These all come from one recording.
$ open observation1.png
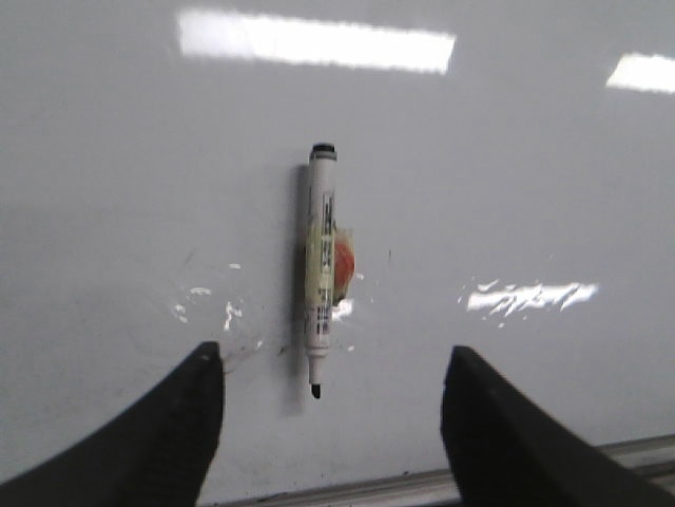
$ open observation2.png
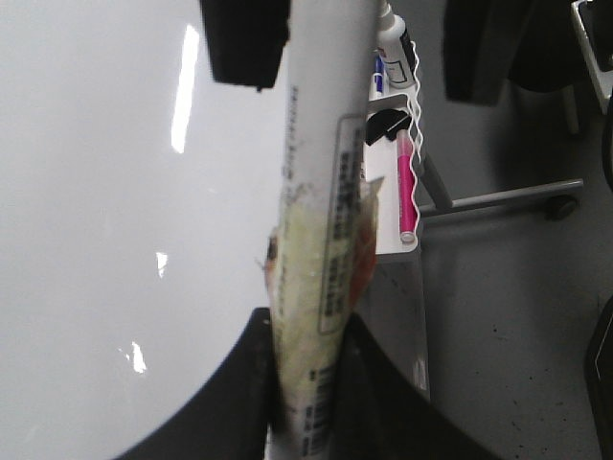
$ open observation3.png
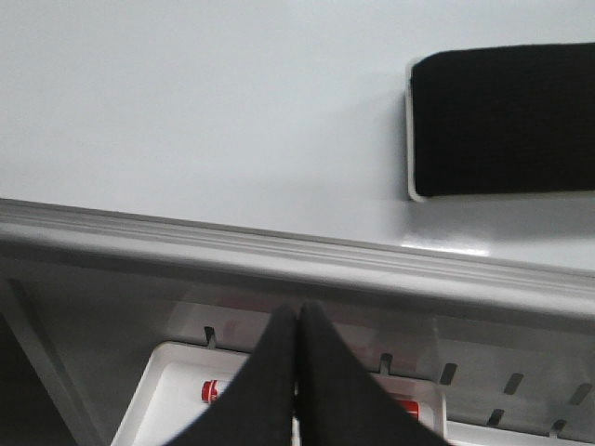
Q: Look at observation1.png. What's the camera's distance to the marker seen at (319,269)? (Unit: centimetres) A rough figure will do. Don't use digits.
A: twenty-seven centimetres
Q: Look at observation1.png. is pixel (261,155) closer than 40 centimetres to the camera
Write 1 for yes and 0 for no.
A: 1
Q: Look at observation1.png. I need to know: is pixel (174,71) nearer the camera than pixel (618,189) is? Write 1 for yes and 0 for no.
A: 1
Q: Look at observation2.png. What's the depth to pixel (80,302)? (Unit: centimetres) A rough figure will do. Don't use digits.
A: twenty-six centimetres
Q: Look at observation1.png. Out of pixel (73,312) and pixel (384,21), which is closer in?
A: pixel (73,312)
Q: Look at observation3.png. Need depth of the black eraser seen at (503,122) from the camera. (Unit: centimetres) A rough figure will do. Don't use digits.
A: eighteen centimetres
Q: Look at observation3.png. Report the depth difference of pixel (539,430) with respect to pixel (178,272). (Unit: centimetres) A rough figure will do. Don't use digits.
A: twelve centimetres
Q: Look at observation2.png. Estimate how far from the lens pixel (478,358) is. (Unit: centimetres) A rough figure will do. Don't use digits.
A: one hundred nine centimetres
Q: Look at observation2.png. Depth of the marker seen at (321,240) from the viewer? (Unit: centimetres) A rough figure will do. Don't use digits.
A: eight centimetres
